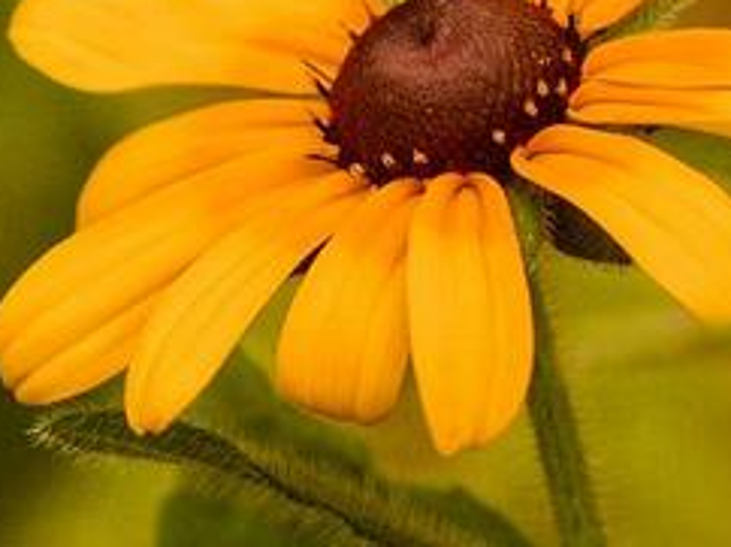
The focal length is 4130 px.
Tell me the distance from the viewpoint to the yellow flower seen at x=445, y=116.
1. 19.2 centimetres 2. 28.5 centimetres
2
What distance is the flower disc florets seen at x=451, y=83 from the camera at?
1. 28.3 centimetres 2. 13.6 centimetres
1
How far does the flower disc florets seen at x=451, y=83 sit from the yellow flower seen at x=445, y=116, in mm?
3 millimetres
